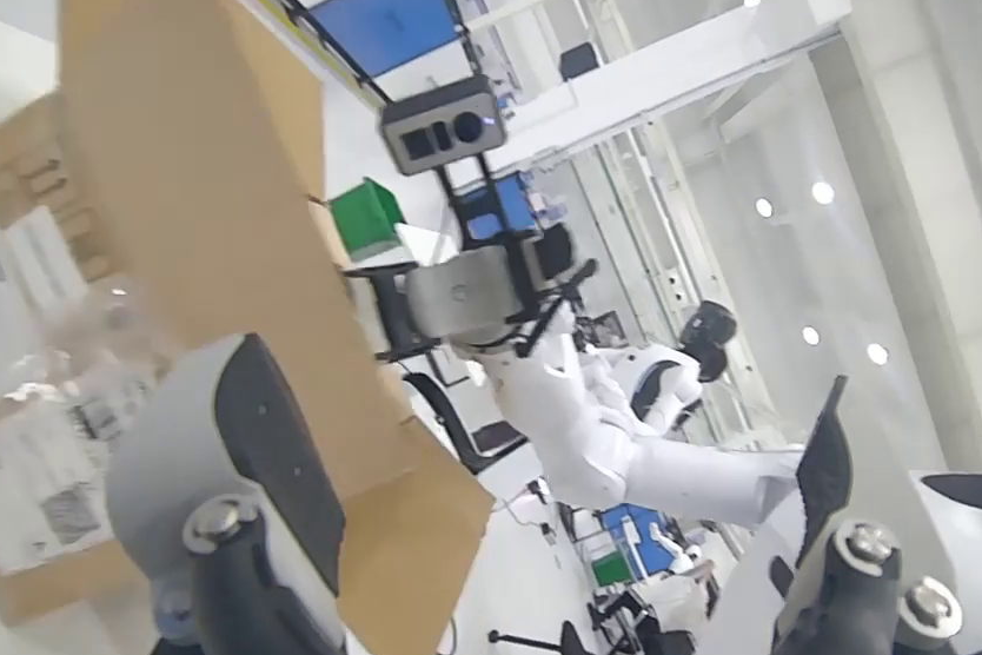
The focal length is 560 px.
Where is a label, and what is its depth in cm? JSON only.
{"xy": [30, 475], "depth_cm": 29.2}
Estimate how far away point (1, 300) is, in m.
0.275
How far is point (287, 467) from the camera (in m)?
0.095
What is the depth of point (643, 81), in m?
5.088
